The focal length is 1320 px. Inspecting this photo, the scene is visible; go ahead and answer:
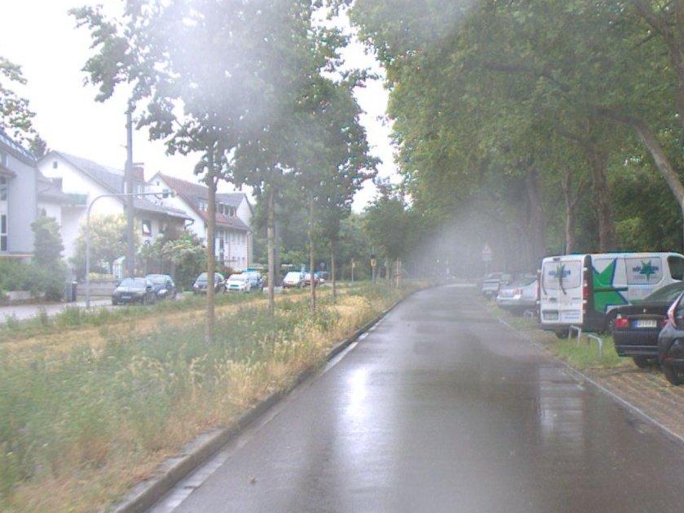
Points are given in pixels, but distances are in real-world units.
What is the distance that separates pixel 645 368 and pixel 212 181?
7617 mm

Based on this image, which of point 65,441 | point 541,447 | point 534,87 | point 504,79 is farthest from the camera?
point 504,79

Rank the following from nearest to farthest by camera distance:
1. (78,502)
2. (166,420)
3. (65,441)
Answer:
(78,502) < (65,441) < (166,420)

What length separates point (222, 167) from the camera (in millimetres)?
17475

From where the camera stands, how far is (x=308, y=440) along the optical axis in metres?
12.2

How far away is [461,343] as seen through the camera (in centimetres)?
2972

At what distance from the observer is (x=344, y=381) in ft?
61.9

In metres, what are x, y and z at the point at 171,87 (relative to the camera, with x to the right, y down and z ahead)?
(-2.17, -2.05, 17.07)

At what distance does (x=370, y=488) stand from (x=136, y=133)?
29.7ft

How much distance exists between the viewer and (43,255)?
7004 cm

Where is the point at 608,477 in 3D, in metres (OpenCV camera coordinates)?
(2.01, 1.59, 9.88)

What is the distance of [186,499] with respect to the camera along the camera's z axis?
9.11m

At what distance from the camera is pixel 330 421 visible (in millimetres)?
13937

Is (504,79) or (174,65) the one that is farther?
(504,79)

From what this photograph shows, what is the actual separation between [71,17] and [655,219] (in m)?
37.5

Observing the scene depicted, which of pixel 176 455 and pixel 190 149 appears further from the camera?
pixel 190 149

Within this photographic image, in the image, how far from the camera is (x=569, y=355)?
2449 cm

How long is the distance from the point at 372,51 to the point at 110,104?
1587 centimetres

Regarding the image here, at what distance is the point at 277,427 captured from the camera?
13180mm

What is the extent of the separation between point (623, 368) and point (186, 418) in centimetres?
1075

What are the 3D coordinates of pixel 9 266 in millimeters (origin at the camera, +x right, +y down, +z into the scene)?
(-17015, 499, 69388)

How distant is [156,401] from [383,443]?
2.27 metres

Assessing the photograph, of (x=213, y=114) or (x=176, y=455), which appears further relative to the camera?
(x=213, y=114)
